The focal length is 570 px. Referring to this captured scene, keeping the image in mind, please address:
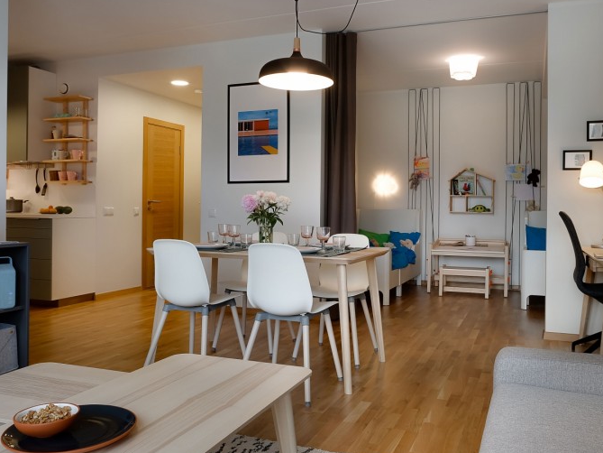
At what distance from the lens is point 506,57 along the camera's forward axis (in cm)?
595

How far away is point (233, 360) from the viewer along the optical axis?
2069 mm

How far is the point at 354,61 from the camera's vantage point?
17.2ft

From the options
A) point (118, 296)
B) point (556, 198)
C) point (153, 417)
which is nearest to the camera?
point (153, 417)

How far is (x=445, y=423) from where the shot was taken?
2705mm

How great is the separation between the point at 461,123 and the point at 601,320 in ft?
12.4

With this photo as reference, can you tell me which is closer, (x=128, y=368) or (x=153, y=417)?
(x=153, y=417)

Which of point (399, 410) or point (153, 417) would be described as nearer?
point (153, 417)

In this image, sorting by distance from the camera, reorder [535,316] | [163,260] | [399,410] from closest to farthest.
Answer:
[399,410], [163,260], [535,316]

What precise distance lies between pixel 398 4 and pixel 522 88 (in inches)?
133

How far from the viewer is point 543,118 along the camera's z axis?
701cm

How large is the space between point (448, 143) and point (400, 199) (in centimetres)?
99

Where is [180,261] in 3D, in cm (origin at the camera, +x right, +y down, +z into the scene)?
(-71, 20, 338)

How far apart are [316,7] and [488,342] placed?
2973 mm

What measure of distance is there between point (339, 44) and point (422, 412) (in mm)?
3476

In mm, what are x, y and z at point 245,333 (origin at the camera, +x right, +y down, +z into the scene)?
(-453, 866, 4659)

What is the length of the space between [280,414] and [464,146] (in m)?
6.28

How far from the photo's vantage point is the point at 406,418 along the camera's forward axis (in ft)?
9.12

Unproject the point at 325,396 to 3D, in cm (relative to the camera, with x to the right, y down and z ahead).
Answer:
(13, 92, 310)

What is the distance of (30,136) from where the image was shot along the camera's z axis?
6241 mm

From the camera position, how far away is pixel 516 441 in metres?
1.43

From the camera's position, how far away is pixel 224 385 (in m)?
1.78

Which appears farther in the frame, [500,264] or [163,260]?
[500,264]
